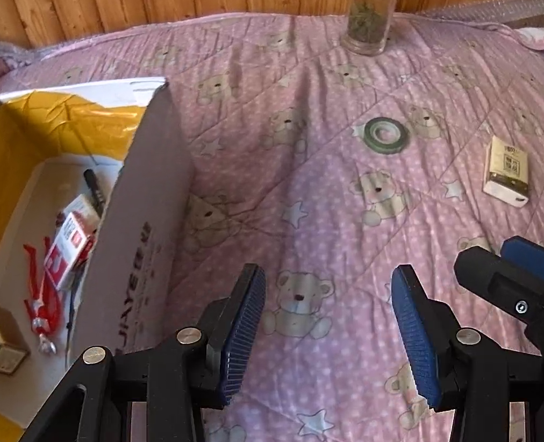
3D dist the green tape roll at (x=386, y=135) to the open cardboard box at (x=136, y=207) (centimetres) = 28
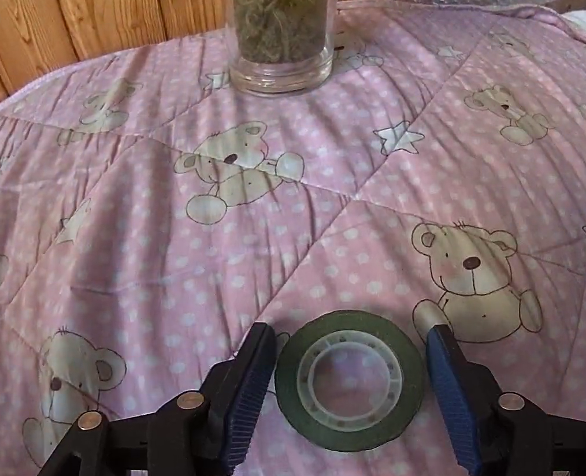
3D dist the pink quilt at (x=295, y=233) to the tape roll at (x=350, y=380) (centimetres) = 6
